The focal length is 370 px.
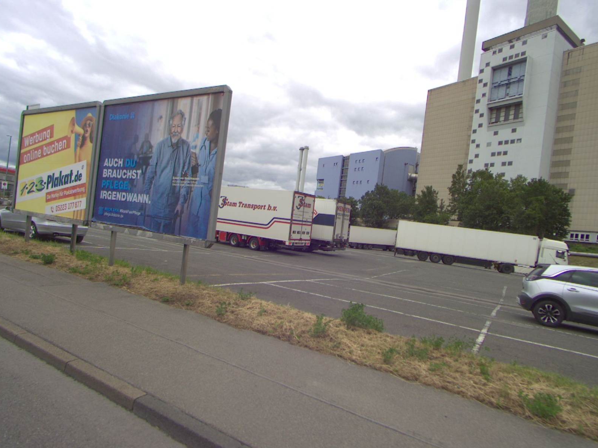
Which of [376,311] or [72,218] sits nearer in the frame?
[376,311]

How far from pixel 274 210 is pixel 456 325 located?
16957 millimetres

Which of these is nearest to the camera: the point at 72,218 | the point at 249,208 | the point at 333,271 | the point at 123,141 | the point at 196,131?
the point at 196,131

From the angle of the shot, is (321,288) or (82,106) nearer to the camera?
(82,106)

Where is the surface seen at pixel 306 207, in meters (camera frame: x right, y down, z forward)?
(0.51, -1.00, 24.24)

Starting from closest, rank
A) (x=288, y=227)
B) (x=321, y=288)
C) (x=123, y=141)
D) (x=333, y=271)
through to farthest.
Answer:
(x=123, y=141) < (x=321, y=288) < (x=333, y=271) < (x=288, y=227)

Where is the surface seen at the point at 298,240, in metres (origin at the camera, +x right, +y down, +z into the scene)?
(-0.07, 1.06, 23.65)

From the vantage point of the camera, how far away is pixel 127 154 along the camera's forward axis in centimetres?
779

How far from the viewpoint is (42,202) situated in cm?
948

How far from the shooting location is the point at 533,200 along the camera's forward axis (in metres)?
62.4

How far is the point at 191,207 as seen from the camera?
671 centimetres

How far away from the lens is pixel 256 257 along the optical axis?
68.7 ft

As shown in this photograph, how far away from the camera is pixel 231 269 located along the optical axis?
12.3 meters

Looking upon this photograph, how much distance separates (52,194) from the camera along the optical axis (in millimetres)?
9229

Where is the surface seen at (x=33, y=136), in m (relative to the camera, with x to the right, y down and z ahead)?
(-7.20, -2.28, 9.99)

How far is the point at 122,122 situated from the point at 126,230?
2288 mm

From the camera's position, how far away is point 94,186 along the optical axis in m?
8.30

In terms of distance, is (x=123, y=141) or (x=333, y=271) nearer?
(x=123, y=141)

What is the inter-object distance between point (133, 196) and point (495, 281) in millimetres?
22074

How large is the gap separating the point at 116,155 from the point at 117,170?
323 millimetres

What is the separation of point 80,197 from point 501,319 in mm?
10755

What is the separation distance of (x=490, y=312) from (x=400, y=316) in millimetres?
4229

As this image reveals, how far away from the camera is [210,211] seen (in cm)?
642
